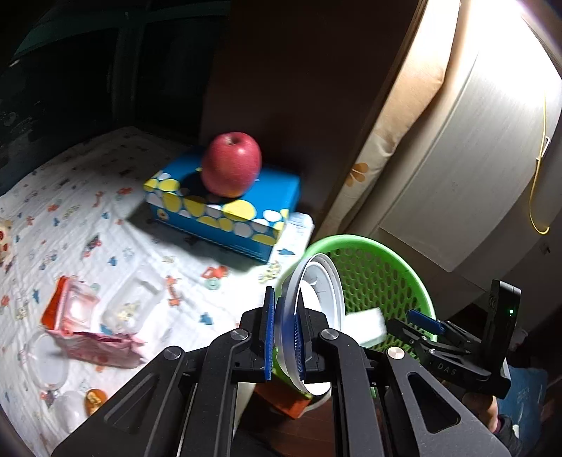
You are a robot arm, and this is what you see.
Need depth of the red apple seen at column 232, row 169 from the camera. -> approx. 25.2 centimetres
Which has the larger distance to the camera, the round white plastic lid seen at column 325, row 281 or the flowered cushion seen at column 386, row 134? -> the flowered cushion
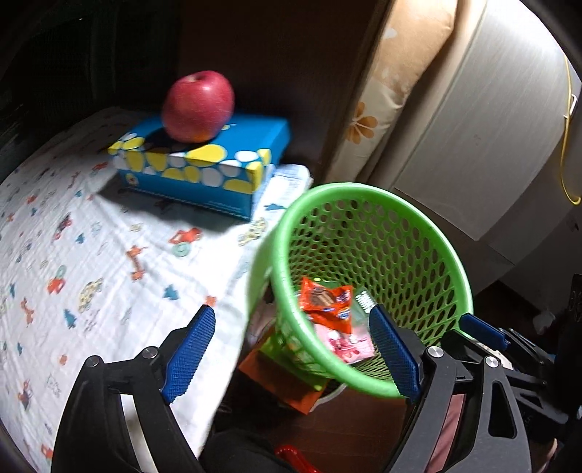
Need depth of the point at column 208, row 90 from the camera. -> approx. 17.9 centimetres
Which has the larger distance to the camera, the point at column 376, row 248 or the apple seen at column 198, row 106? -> the point at column 376, row 248
